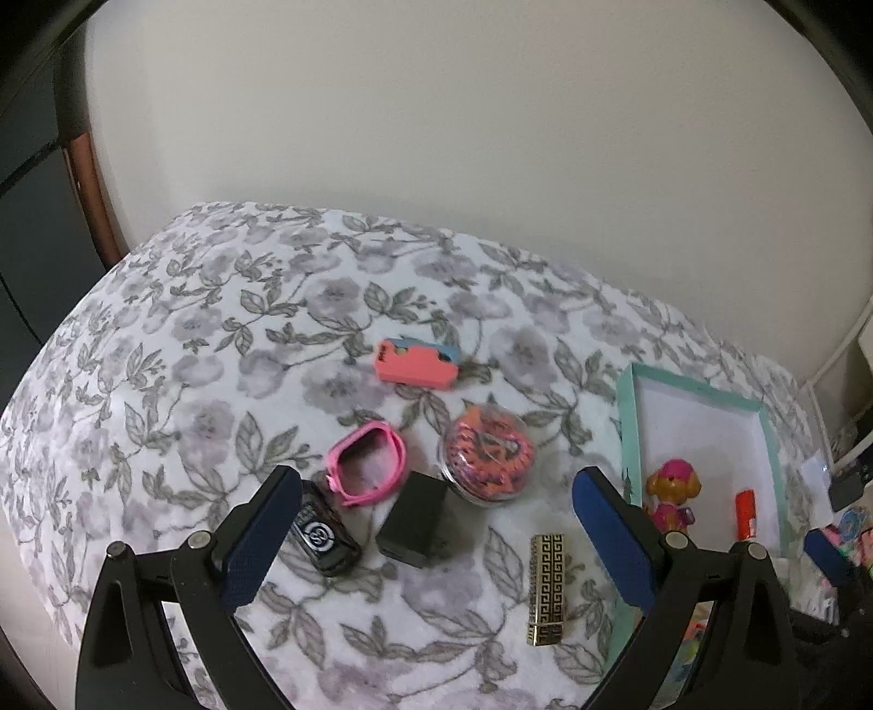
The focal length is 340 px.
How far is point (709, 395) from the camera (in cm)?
28.0
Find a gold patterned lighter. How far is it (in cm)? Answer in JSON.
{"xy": [549, 589], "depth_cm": 17.8}
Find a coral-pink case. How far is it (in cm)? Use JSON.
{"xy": [418, 365], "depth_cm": 27.6}
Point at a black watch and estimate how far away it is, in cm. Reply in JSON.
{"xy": [322, 538], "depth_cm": 18.0}
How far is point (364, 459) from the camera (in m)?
0.243
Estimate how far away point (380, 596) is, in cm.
18.3
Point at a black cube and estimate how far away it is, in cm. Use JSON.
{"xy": [415, 519], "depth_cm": 18.1}
